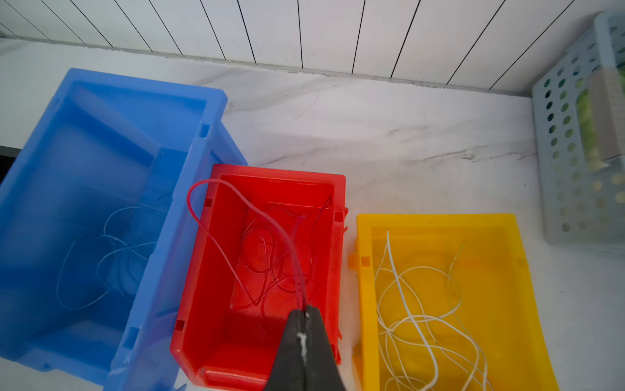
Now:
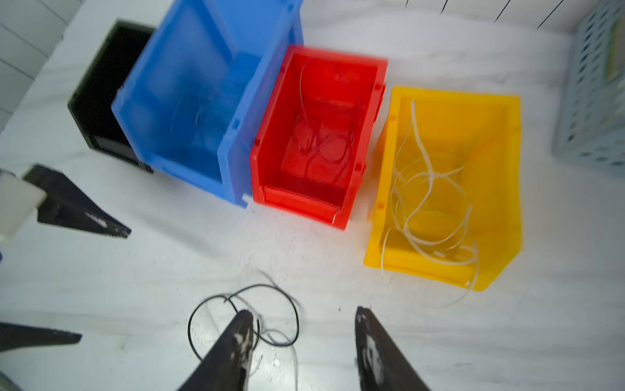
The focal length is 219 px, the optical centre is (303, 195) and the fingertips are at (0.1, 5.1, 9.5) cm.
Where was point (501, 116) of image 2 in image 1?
[498, 239]
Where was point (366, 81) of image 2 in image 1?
[324, 196]
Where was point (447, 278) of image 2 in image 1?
out of view
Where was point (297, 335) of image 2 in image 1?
out of view
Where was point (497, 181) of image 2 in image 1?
[512, 327]
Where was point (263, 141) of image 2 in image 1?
[189, 317]
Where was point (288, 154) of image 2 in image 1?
[237, 291]
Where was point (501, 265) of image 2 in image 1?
out of view
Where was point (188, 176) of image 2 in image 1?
[85, 377]
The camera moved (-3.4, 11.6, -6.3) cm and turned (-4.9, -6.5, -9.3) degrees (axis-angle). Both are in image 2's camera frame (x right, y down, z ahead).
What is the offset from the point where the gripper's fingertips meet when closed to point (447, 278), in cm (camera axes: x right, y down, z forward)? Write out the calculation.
Same point in image 1: out of view, so can't triangulate
Depth ≈ 22.8 cm
Right of the camera ≈ 15.1 cm
Down from the camera ≈ 8.0 cm
From the fingertips = (right, down, depth) - fingertips = (15.1, 8.0, 22.8) - (0.1, 5.1, 9.5) = (15.0, 2.9, 13.3) cm
Is that point where the fingertips would close? no
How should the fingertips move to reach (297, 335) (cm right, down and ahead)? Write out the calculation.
Same point in image 1: out of view, so can't triangulate
Depth ≈ 26.5 cm
Right of the camera ≈ -0.7 cm
Down from the camera ≈ 15.7 cm
From the fingertips = (right, down, depth) - fingertips = (-0.7, 15.7, 26.5) - (0.1, 5.1, 9.5) = (-0.8, 10.6, 17.0) cm
Is that point where the fingertips would close? no
